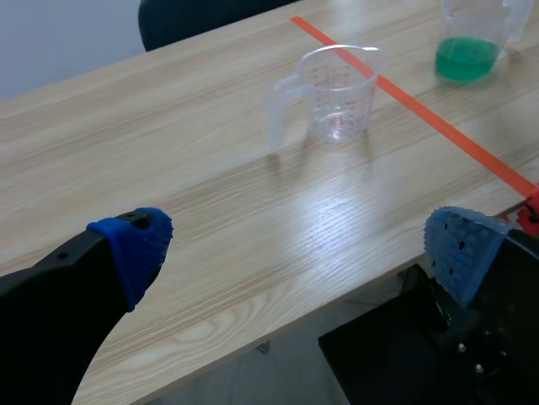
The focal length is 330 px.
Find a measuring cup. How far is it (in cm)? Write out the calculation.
Position in the image: (335, 92)
Edge pixels: (269, 98), (372, 98)
Span in the image = 372 - 269 = 103 px
Actual span ≈ 11.4 cm
Depth = focal length · actual span / span in the image = 330 · 11.4 / 103 = 36.5 cm
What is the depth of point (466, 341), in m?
0.48
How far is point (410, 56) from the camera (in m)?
0.51
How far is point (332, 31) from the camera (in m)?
0.59
